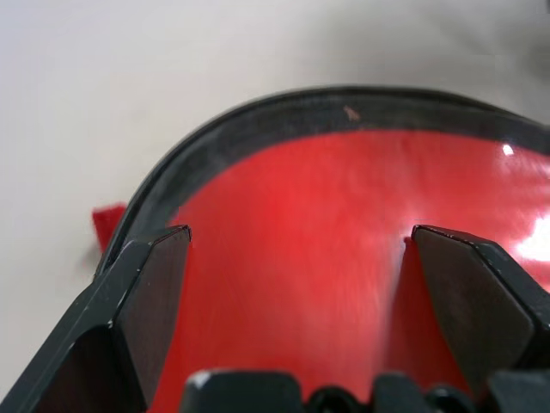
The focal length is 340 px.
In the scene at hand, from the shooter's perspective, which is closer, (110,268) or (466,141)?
(110,268)

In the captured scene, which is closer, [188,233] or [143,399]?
[143,399]

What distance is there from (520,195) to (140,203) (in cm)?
13.7

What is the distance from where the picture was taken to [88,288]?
64mm

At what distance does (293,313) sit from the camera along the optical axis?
99 mm

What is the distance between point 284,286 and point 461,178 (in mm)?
81

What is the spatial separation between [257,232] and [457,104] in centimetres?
11.1

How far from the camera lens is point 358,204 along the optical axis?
0.118m

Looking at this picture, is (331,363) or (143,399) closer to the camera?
(143,399)

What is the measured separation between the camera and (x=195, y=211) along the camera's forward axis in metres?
0.119

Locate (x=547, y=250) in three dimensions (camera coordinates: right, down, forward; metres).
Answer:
(0.089, 0.014, 0.108)

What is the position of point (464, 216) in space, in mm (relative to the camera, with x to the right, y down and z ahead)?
(66, 3, 117)

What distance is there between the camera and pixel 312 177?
12.8 centimetres

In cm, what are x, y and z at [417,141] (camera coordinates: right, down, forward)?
(5.9, -2.8, 14.1)

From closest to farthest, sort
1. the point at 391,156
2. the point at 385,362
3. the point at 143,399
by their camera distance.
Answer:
the point at 143,399
the point at 385,362
the point at 391,156

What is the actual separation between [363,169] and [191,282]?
76mm

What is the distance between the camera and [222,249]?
110mm

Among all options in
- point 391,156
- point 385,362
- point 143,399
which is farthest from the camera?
point 391,156

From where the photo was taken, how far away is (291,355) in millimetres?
92

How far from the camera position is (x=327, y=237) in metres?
0.110

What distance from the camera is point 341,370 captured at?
0.089m

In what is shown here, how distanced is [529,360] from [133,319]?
72mm

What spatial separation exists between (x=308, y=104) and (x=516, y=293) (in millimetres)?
114
